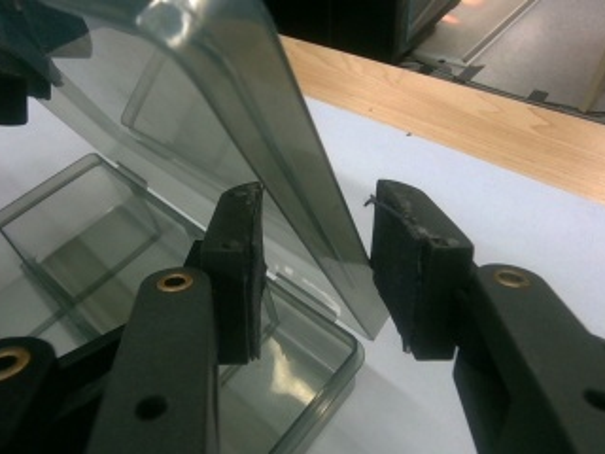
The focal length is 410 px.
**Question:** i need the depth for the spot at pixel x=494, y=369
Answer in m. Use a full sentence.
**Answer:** The camera sees the spot at pixel x=494, y=369 at a depth of 0.068m.

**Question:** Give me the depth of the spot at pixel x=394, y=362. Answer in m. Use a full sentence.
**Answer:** From where the picture was taken, the spot at pixel x=394, y=362 is about 0.183m away.

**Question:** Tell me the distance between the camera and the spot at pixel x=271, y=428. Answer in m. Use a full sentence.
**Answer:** Seen from the camera, the spot at pixel x=271, y=428 lies at a depth of 0.168m.

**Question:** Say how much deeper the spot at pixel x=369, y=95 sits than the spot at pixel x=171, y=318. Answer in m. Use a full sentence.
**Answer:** Along the depth axis, the spot at pixel x=369, y=95 lies beyond the spot at pixel x=171, y=318 by 0.291m.

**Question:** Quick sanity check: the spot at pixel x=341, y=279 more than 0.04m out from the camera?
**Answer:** yep

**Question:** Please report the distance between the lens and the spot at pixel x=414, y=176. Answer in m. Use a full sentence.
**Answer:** In this image, the depth of the spot at pixel x=414, y=176 is roughly 0.254m.

